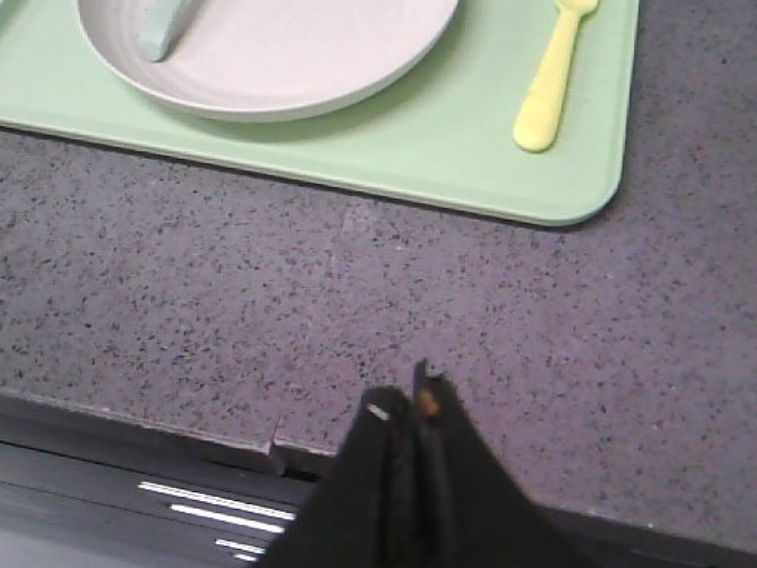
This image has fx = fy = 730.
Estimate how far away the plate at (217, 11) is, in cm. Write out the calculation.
Real size ≈ 20.9 cm
Edge pixels: (79, 11), (452, 11)
Size in the image = 452 − 79 = 373 px
Distance = focal length × real size ÷ size in the image = 730 × 20.9 ÷ 373 = 40.9 cm
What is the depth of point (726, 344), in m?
0.325
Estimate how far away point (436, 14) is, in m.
0.431
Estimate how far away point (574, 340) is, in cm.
32.9
